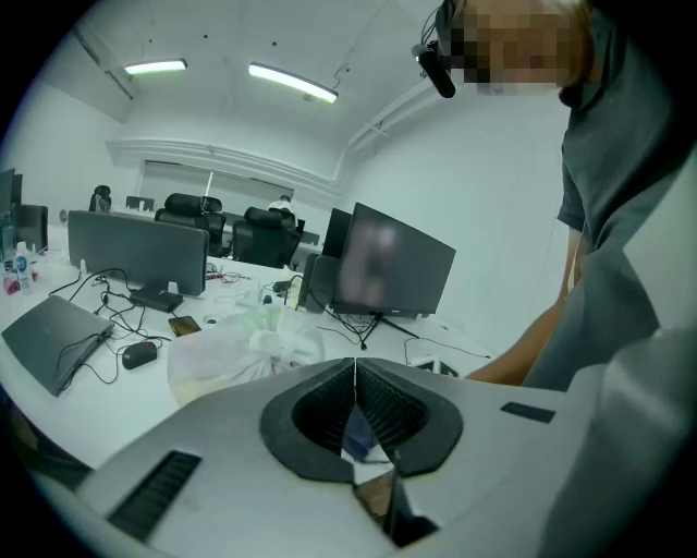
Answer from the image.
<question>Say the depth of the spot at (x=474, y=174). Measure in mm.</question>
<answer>Roughly 1004 millimeters.</answer>
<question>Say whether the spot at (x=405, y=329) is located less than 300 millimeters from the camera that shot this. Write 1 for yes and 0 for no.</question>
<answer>0</answer>
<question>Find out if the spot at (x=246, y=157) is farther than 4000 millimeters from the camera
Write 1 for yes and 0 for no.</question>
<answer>0</answer>
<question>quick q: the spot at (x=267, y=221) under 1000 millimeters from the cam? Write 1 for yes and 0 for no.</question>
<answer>0</answer>
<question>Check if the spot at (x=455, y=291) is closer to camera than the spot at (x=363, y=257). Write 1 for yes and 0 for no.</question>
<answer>0</answer>
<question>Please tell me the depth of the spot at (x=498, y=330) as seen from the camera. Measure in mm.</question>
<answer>Roughly 776 millimeters.</answer>
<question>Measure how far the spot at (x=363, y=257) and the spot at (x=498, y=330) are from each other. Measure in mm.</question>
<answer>Roughly 970 millimeters.</answer>
